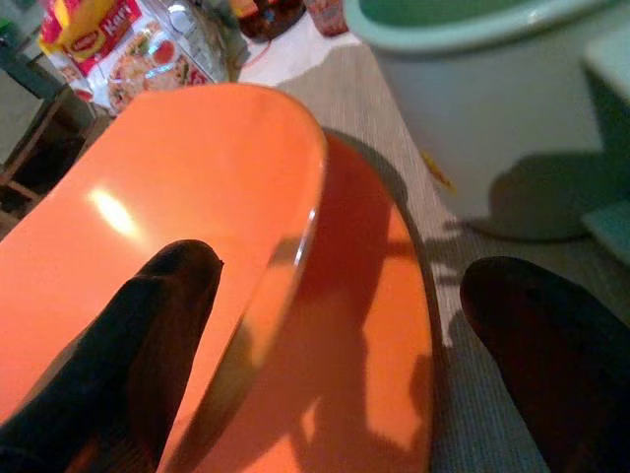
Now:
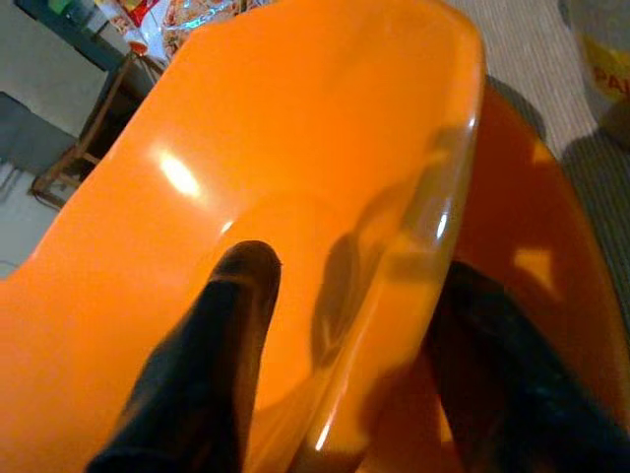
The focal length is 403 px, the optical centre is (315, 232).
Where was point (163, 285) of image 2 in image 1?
hidden
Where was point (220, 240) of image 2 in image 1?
hidden
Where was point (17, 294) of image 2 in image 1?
out of view
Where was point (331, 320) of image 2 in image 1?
hidden
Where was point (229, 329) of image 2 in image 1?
on the gripper
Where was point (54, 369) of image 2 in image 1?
out of view
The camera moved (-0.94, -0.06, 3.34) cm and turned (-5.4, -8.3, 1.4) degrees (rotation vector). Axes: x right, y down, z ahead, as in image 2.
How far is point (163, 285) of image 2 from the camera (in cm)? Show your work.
In image 1: hidden, so can't triangulate
Depth ≈ 20.9 cm
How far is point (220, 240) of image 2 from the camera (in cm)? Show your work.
In image 1: hidden, so can't triangulate
Depth ≈ 20.6 cm
